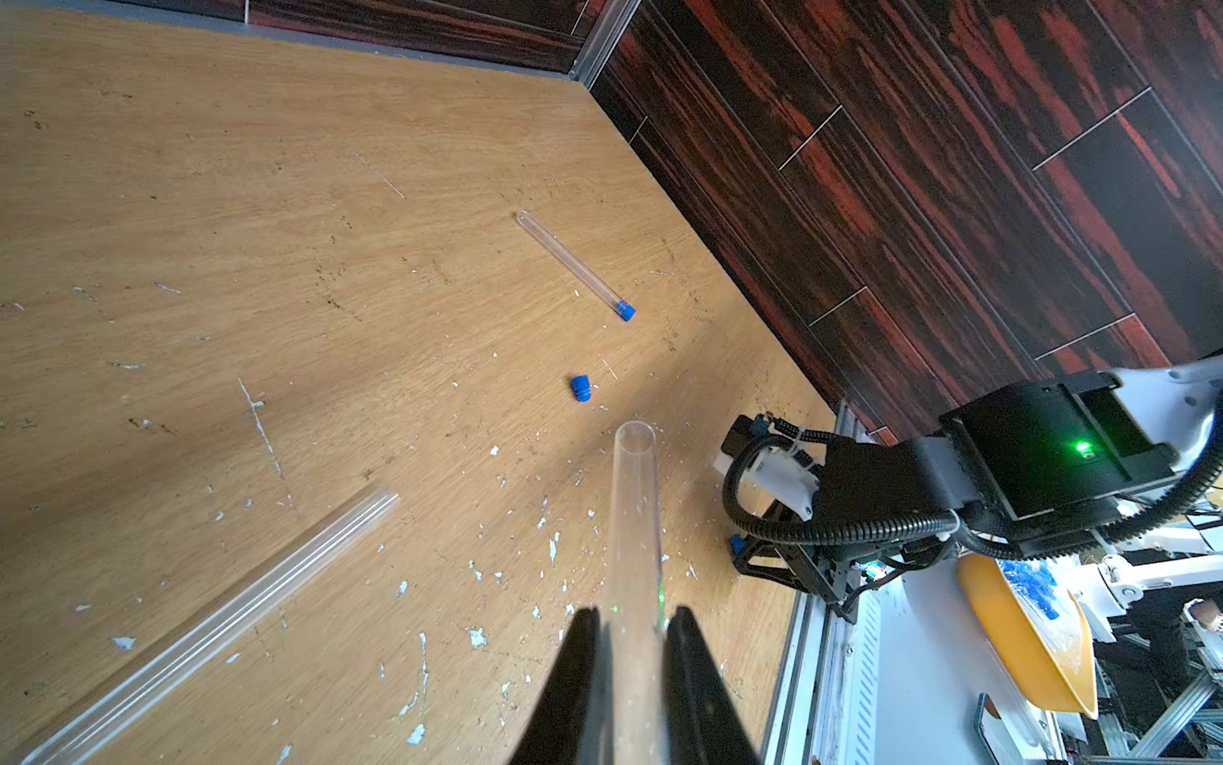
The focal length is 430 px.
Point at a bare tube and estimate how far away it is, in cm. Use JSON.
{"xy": [529, 221], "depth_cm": 46.9}
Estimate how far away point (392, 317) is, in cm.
32.4
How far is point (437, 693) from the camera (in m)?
0.24
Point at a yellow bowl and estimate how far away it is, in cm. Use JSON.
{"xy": [1055, 676], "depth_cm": 62.4}
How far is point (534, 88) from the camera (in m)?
0.63
